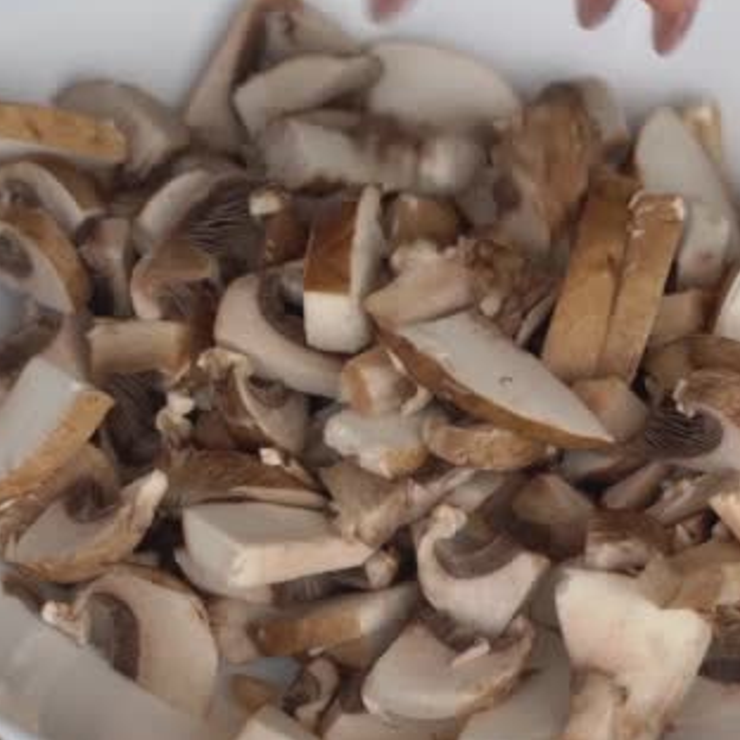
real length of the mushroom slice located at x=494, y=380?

40 mm

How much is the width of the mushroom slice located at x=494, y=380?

13 mm

